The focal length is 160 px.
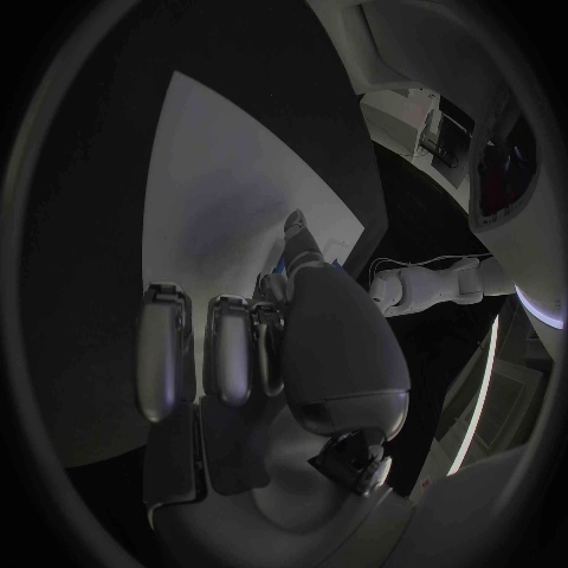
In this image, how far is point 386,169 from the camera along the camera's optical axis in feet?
3.443

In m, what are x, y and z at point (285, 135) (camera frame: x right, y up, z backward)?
(0.004, 0.086, -0.096)

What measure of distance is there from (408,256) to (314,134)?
1318 mm

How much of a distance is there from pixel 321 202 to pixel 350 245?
190mm

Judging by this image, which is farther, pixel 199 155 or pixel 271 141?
pixel 271 141

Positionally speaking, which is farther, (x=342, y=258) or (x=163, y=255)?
(x=342, y=258)

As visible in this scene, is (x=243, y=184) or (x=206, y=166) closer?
(x=206, y=166)

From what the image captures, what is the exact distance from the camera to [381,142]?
1.032 metres

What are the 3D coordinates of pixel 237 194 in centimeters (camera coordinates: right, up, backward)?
(-3.0, 4.9, -10.1)

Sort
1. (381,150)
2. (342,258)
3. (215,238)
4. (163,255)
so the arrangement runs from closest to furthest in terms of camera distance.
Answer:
(163,255)
(215,238)
(342,258)
(381,150)

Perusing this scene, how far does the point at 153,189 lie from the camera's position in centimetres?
6.2

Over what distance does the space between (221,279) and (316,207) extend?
118 millimetres

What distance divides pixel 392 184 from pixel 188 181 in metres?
1.509

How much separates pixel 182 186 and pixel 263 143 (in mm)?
56

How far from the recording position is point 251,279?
166 millimetres

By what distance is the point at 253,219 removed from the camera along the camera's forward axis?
0.123 meters

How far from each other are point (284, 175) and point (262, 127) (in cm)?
3.9

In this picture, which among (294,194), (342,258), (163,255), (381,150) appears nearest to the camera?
(163,255)

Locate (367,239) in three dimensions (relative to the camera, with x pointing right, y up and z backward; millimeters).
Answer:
(254, 103, -418)

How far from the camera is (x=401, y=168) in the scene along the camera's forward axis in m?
0.958

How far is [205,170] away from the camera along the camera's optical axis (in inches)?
3.04

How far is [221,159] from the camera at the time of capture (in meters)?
0.080

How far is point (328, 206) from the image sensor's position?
18.3 cm
